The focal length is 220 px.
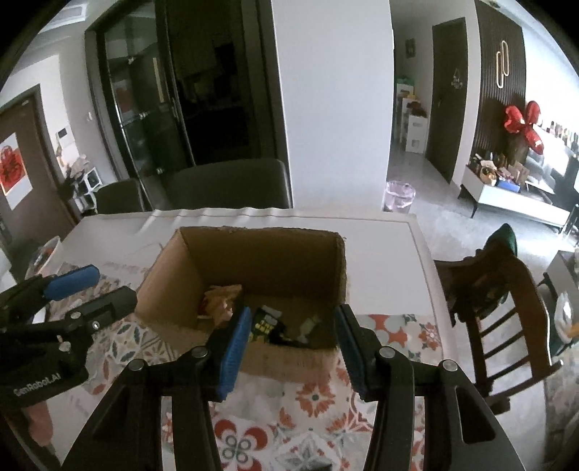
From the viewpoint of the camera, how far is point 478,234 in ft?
4.768

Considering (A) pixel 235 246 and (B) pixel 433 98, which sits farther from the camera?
(B) pixel 433 98

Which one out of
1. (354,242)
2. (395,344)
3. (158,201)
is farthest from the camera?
(158,201)

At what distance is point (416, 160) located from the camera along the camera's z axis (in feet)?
8.512

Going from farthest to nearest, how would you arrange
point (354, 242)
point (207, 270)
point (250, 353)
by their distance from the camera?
point (354, 242), point (207, 270), point (250, 353)

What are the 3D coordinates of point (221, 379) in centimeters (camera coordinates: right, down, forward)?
(-2.6, 4.6, 6.8)

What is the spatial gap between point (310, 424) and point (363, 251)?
33.1 centimetres

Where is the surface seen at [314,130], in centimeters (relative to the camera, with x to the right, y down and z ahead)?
(11.6, -64.9, 109.4)

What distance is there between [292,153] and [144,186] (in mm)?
1405

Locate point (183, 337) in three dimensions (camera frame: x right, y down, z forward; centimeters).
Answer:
(-11.3, 9.1, 19.8)

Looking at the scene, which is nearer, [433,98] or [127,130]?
[127,130]

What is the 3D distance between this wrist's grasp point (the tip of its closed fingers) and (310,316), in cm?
21.7

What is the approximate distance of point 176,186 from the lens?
61.5 centimetres

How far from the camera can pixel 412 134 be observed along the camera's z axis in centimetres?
259.3

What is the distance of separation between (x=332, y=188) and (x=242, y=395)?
1266 mm

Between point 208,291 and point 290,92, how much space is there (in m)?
1.077

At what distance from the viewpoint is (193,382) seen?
0.199 ft

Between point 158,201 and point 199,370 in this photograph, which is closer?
point 199,370

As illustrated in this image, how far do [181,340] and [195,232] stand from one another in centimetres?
15.0

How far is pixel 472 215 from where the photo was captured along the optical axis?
1590 millimetres

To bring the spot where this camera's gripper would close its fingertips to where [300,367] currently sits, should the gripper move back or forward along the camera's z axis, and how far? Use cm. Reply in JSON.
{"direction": "forward", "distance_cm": 6.4}

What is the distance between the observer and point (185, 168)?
1.466m

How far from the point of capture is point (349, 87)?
2.925 feet

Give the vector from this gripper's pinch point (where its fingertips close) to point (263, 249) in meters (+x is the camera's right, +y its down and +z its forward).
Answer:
(-0.040, -0.037, 0.163)

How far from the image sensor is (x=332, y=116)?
102.1cm

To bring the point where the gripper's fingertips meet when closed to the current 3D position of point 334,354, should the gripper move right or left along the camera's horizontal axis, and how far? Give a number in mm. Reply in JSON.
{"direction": "right", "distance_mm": 31}

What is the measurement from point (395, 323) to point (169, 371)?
0.336 m
